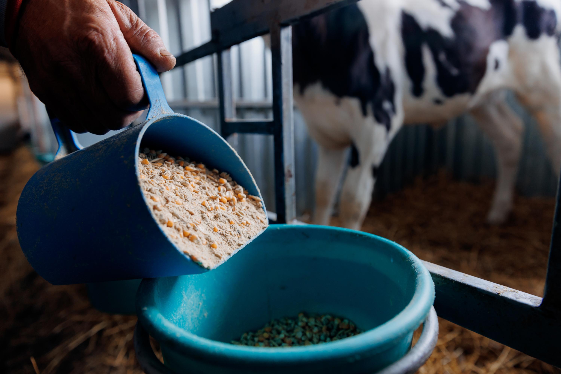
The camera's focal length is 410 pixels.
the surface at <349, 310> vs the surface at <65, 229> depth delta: 15.5 centimetres
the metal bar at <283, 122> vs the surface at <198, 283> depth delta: 12.6 centimetres
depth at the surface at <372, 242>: 51.1 centimetres
